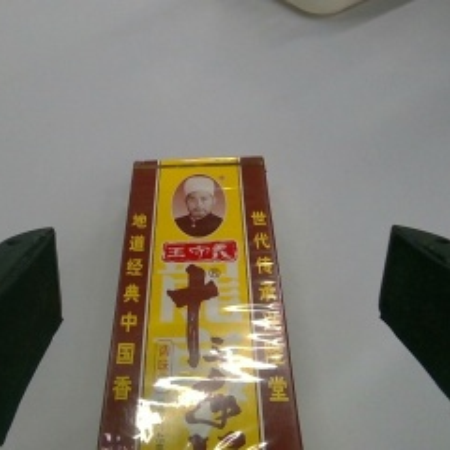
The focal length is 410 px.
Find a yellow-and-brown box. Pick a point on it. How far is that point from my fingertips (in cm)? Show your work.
Where the fingertips would meet: at (213, 252), depth: about 11.4 cm
Yellow-and-brown box: at (199, 394), depth: about 12.2 cm
Forward = object depth - fingertip depth = 12.2 - 11.4 = 0.8 cm
Right of the fingertips: about -0.3 cm
Down from the fingertips: about 4.4 cm
Total distance = sqrt(forward^2 + right^2 + down^2) = sqrt(0.8^2 + (-0.3)^2 + 4.4^2) = 4.5 cm
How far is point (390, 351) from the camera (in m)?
0.15
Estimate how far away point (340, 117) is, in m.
0.23
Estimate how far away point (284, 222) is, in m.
0.19
